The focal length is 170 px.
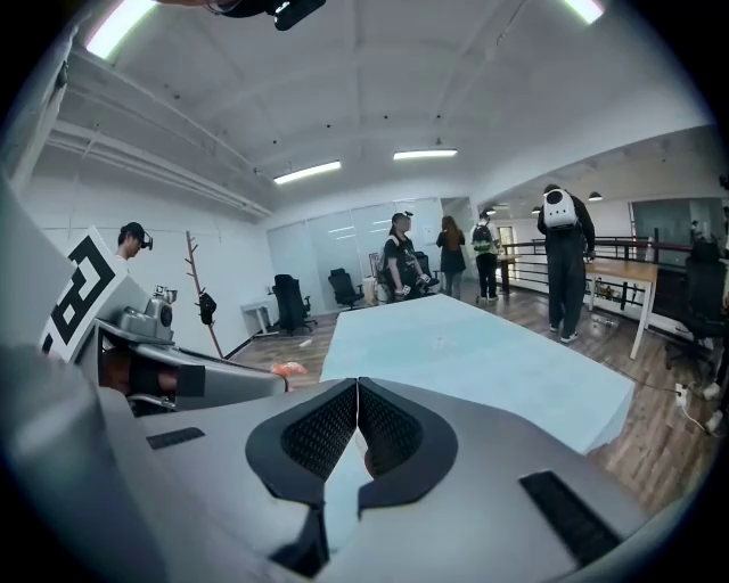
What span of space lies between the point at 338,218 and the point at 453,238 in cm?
240.8

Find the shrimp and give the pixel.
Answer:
(286, 369)

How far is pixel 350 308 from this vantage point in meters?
3.913

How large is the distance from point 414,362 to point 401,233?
1592 millimetres

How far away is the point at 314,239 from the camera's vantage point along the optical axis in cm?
369.4

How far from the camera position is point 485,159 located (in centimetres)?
271.0

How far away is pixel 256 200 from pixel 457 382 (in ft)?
14.916

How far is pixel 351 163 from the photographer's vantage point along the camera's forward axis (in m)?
3.394

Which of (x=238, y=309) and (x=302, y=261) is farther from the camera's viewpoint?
(x=302, y=261)

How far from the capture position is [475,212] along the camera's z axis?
3610 mm

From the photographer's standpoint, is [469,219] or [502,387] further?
[469,219]

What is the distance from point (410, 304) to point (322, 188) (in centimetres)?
360.1

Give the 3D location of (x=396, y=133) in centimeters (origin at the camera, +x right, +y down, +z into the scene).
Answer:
(61.3, -290.6, 248.5)

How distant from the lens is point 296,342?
263.6cm

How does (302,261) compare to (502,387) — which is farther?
(302,261)

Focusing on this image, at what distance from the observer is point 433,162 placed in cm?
340.0

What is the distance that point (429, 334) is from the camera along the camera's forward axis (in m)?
0.678

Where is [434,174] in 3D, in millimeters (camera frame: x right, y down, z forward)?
(1688, -2783, 3475)
